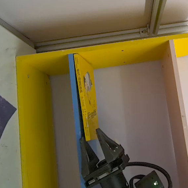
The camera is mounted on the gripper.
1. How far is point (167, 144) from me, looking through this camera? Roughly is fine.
72 cm
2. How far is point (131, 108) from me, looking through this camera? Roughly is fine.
75 cm
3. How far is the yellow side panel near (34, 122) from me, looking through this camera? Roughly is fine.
66 cm
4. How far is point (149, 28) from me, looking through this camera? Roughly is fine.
71 cm
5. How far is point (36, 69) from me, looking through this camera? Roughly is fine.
72 cm
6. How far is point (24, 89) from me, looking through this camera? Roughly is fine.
63 cm
